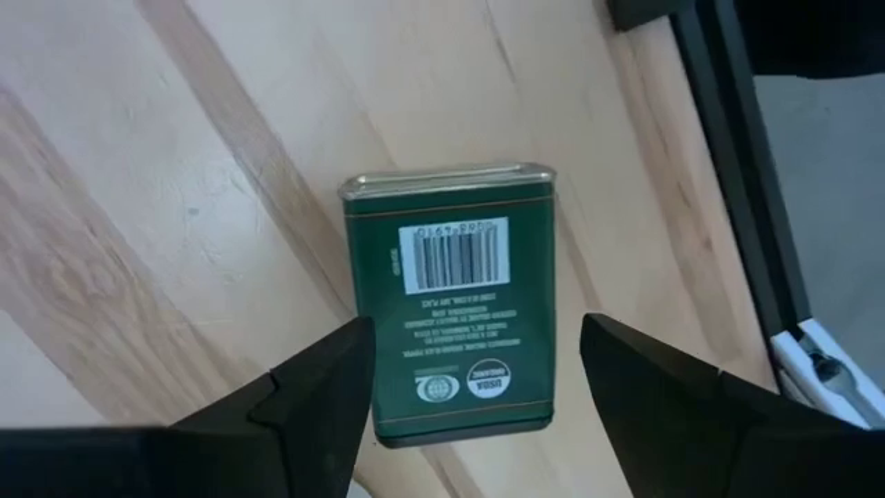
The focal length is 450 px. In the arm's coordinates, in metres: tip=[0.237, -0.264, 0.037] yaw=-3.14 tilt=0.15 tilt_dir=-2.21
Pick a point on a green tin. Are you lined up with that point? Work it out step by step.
Green tin: at (450, 227)
Going straight down, the gripper lands at: (476, 308)
Gap right in the picture ≈ -0.008 m
Gap up in the picture ≈ 0.024 m
Picture right, in the arm's axes = (cos(yaw), sin(yaw)) = (cos(-3.14), sin(-3.14)) = (-1.000, -0.002)
Picture up, in the arm's axes = (-sin(yaw), cos(yaw)) = (0.002, -1.000)
Move = gap right × picture right + gap up × picture up = -0.008 × (-1.000, -0.002) + 0.024 × (0.002, -1.000) = (0.008, -0.024) m
Target = tip + move = (0.237, -0.264) + (0.008, -0.024) = (0.245, -0.288) m
Length of the move = √(0.008² + (-0.024)²) = 0.025 m
Lined up (within 0.02 m)? 0.025 ≥ 0.02, so no
